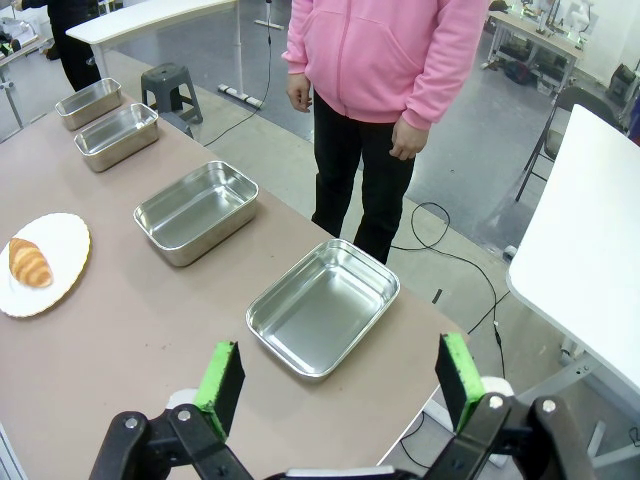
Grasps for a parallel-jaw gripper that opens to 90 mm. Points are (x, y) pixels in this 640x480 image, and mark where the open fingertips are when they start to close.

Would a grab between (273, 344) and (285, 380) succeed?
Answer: No

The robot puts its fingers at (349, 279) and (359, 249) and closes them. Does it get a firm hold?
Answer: Yes

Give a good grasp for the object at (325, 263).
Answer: [[335, 352], [345, 373]]

